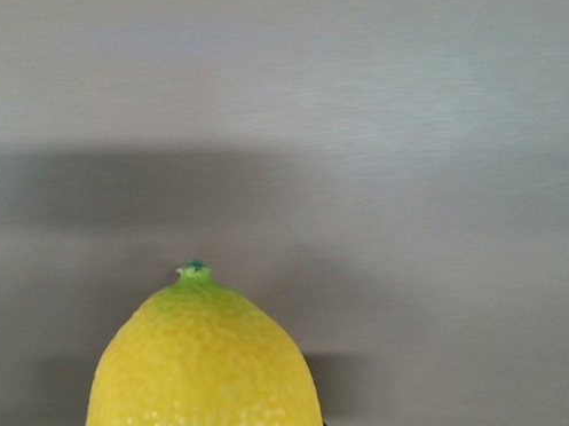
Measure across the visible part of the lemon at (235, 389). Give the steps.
Physical size ≈ 5.6 cm
Endpoints: (92, 389), (315, 389)
Size in the image = 315 - 92 = 223 px
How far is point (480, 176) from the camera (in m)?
0.162
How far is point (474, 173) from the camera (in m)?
0.161
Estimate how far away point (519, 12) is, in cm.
15.0
